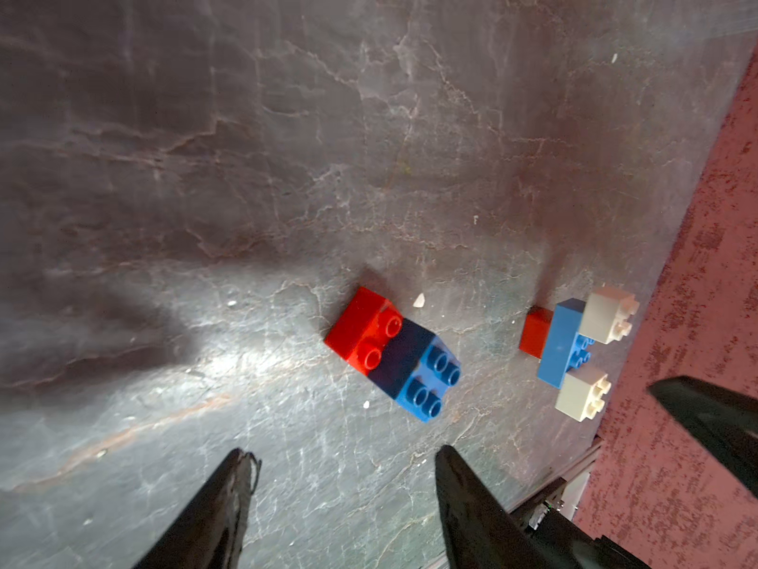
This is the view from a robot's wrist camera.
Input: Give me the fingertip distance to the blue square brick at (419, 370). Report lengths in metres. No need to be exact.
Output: roughly 0.05 m
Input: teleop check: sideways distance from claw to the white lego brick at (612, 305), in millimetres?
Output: Just about 191 mm right.
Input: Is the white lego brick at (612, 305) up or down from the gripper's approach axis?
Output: The gripper should go down.
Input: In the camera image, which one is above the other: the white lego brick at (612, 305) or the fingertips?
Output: In the camera image, the white lego brick at (612, 305) is above the fingertips.
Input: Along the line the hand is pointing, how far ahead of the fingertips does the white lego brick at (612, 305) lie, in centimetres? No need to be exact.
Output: 13 cm forward.
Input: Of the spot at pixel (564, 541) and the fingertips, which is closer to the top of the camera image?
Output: The fingertips are closer to the top edge than the spot at pixel (564, 541).
